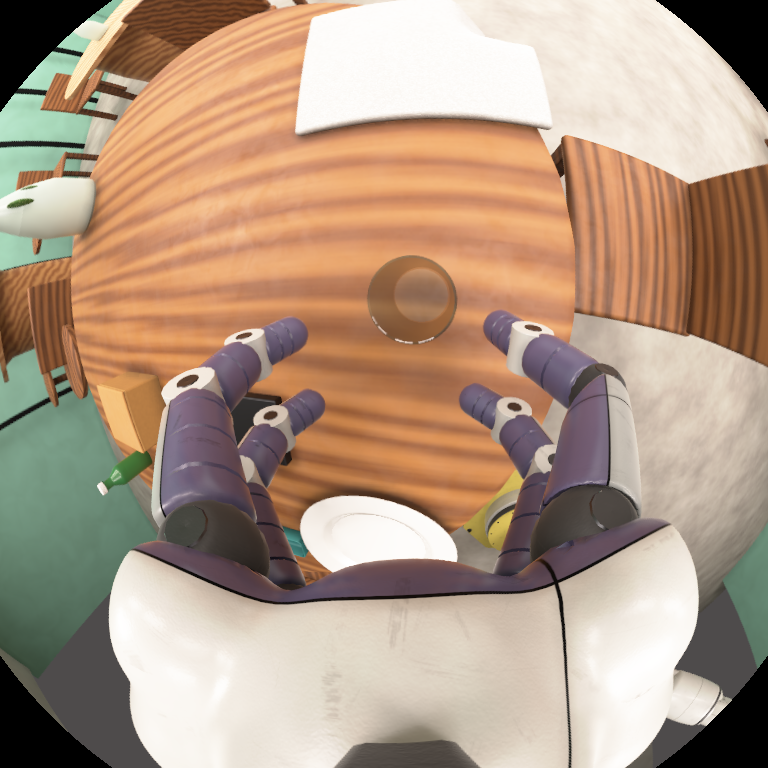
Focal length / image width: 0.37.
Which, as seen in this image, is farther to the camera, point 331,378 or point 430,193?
point 331,378

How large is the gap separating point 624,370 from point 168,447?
1352mm

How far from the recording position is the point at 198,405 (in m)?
0.089

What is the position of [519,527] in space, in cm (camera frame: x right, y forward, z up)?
(6.1, 10.6, -6.5)

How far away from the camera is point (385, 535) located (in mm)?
428

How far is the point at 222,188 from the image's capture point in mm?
284

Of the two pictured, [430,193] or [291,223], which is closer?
[430,193]

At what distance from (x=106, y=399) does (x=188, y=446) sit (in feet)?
1.959

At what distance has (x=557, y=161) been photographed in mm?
432

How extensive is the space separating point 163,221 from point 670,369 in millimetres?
1754

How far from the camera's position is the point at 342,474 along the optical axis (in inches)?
15.73

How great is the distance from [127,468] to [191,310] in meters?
0.484

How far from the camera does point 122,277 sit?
0.380 meters

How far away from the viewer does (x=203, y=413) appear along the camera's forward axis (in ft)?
0.281

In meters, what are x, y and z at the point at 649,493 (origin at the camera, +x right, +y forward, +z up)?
(1.518, 1.024, -0.626)

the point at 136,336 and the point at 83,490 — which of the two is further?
the point at 83,490

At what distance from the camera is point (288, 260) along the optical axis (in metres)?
0.305

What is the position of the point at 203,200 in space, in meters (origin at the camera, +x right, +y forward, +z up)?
(-0.265, 0.295, 0.269)

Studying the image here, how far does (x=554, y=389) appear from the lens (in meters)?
0.120

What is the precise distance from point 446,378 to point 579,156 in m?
0.593

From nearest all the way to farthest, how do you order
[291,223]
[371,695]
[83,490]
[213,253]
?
[371,695], [291,223], [213,253], [83,490]

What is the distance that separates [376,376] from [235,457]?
0.258 m

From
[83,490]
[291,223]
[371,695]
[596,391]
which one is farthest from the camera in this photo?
[83,490]
